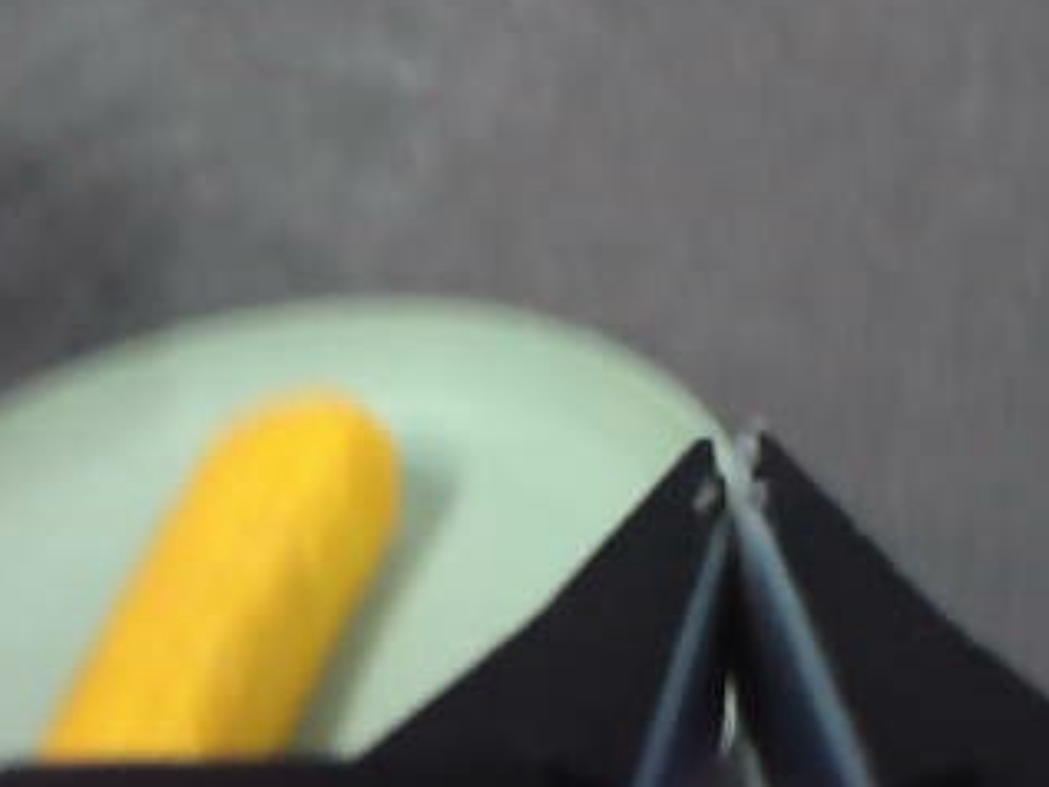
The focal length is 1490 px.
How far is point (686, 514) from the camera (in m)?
0.112
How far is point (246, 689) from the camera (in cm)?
27.4
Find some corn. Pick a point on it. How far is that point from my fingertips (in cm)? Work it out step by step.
Where the fingertips would meet: pixel (733, 474), depth ~ 13.4 cm
Corn: pixel (213, 653), depth ~ 27.1 cm
Ahead = object depth - fingertip depth = 27.1 - 13.4 = 13.7 cm
Right of the fingertips ~ -9.4 cm
Down from the fingertips ~ 5.9 cm
Straight-line distance = sqrt(ahead**2 + right**2 + down**2) = sqrt(13.7**2 + (-9.4)**2 + 5.9**2) = 17.6 cm
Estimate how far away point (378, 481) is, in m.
0.330
